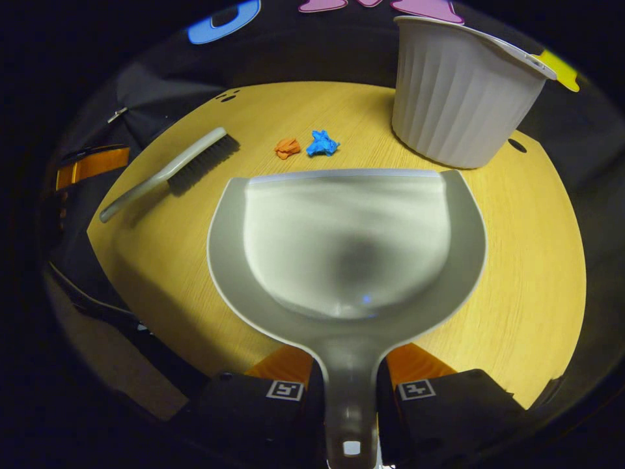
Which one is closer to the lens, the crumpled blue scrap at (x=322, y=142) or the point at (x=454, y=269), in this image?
point at (x=454, y=269)

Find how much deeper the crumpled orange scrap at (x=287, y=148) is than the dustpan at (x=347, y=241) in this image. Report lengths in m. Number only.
0.099

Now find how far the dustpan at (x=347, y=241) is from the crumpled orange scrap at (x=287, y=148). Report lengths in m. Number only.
0.189

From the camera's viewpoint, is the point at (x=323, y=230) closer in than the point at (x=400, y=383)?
nope

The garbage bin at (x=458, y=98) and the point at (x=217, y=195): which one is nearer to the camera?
garbage bin at (x=458, y=98)

